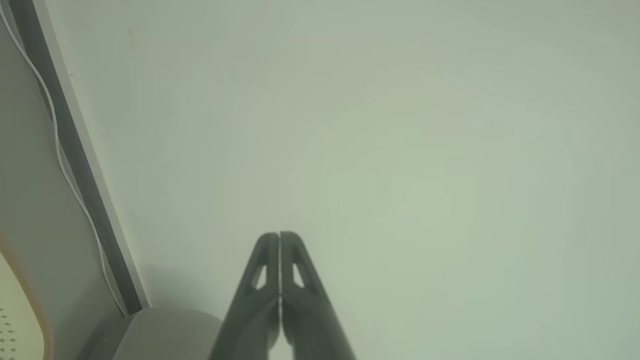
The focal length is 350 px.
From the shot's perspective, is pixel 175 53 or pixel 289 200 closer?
pixel 175 53

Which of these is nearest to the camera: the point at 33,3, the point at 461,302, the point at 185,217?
the point at 33,3

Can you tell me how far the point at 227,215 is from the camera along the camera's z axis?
0.766 metres

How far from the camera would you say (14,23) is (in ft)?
1.879

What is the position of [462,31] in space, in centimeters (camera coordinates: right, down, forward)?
(24.0, -25.0, 63.0)

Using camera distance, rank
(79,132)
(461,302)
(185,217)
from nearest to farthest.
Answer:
(79,132) < (185,217) < (461,302)

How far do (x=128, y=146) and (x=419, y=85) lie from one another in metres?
0.583

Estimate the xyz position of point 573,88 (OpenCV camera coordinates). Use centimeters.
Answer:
(46.0, -16.4, 67.7)

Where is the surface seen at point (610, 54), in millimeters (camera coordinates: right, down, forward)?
(508, -219, 654)

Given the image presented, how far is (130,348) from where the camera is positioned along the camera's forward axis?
62.9cm

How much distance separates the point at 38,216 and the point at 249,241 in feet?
1.385

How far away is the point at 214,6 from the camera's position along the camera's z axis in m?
0.598

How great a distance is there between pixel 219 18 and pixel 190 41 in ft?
0.213

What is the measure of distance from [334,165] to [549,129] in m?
0.413

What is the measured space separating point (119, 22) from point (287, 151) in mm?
378

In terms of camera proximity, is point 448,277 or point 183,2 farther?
point 448,277

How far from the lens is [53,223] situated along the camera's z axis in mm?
626

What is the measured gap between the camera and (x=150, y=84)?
645 millimetres

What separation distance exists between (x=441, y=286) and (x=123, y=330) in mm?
746

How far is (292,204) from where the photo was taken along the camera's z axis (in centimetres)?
75.8

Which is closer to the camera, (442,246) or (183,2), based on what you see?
(183,2)

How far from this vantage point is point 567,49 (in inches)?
25.52

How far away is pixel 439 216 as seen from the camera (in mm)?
778
